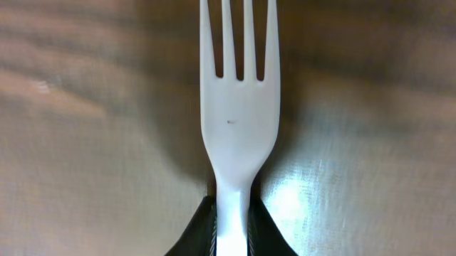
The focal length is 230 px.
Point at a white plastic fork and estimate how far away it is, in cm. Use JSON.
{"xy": [239, 102], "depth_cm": 7.4}
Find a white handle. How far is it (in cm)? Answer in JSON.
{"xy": [233, 198], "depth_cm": 8.9}
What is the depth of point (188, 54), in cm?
7.0
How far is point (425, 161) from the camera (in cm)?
7.8
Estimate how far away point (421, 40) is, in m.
0.061
